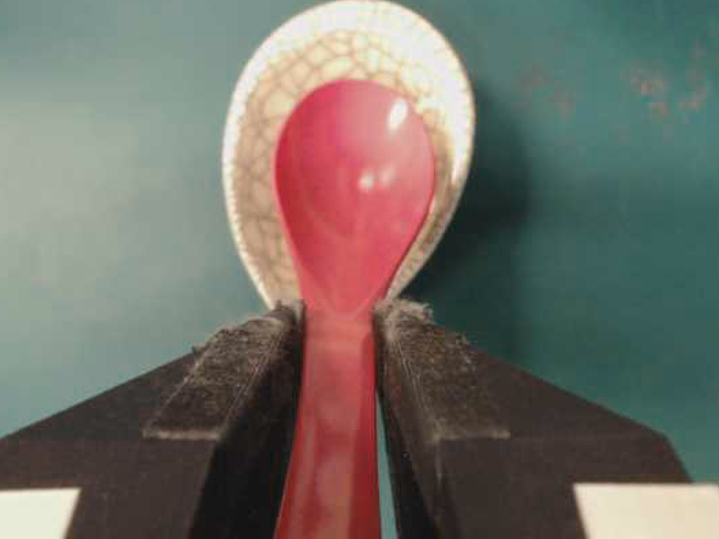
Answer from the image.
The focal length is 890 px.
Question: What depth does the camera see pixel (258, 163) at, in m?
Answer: 0.234 meters or so.

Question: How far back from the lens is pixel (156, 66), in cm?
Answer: 26.6 centimeters.

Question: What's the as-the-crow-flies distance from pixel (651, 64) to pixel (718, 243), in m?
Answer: Around 0.054 meters.

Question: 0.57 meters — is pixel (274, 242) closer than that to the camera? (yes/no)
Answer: yes

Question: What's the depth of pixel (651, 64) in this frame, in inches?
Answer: Around 9.7 inches.

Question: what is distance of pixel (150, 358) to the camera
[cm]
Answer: Roughly 24.4 centimeters.

